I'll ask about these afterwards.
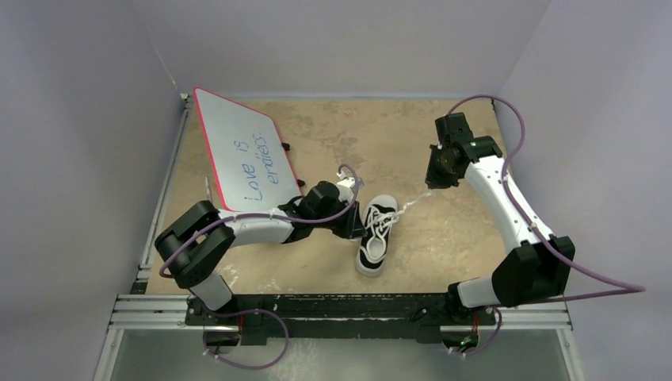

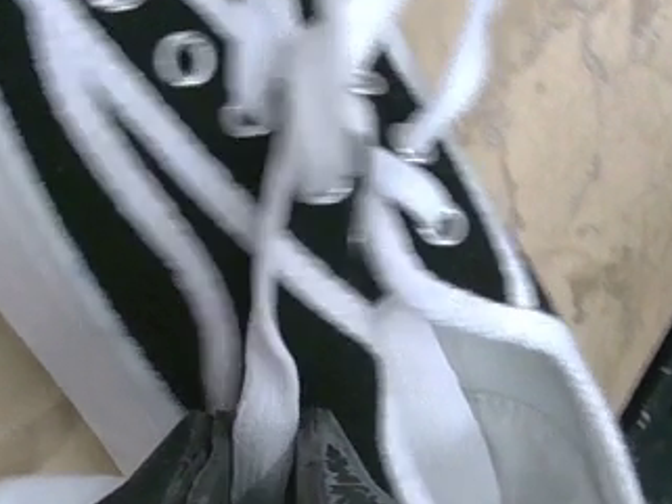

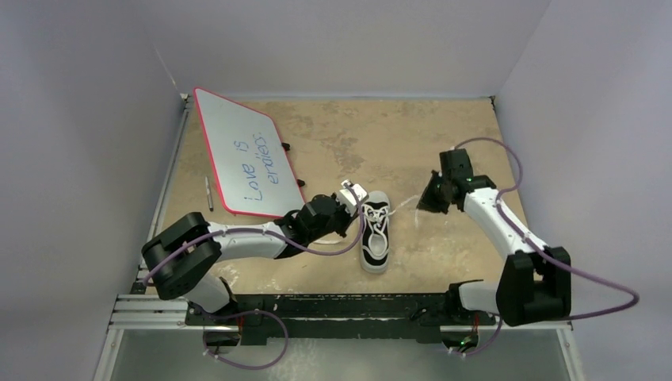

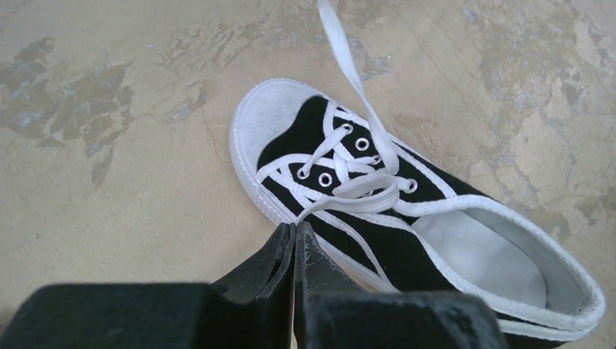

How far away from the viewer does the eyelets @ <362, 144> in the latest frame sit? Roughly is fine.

Looks like 0.20 m.

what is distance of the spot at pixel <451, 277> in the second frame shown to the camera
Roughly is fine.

Around 0.16 m.

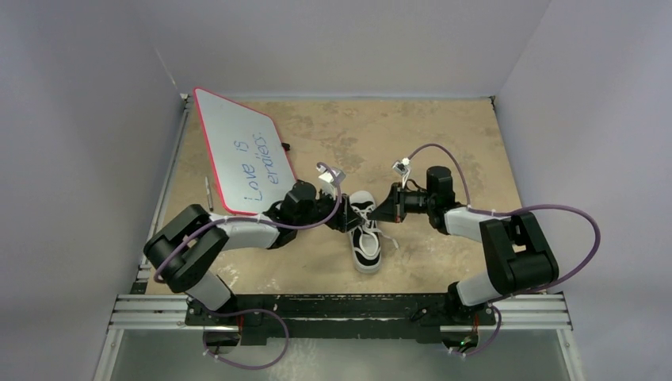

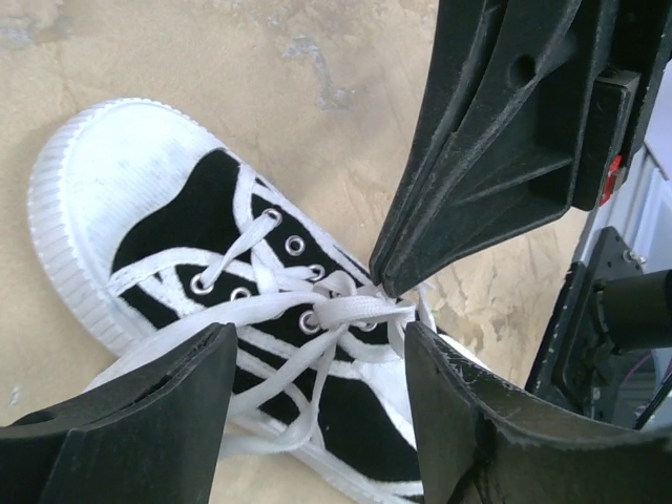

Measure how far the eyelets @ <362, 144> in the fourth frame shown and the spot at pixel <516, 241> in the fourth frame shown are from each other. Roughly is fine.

Estimated: 0.10 m.

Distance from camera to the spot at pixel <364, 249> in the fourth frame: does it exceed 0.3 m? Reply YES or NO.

NO

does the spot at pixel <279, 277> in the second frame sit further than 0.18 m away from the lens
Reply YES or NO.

NO

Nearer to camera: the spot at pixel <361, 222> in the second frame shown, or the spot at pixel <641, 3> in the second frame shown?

Looks like the spot at pixel <361, 222> in the second frame shown.

